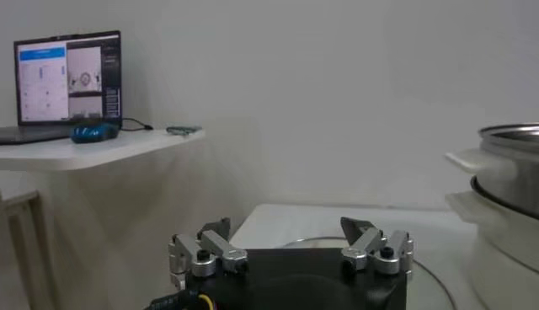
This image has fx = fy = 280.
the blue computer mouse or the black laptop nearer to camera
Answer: The blue computer mouse.
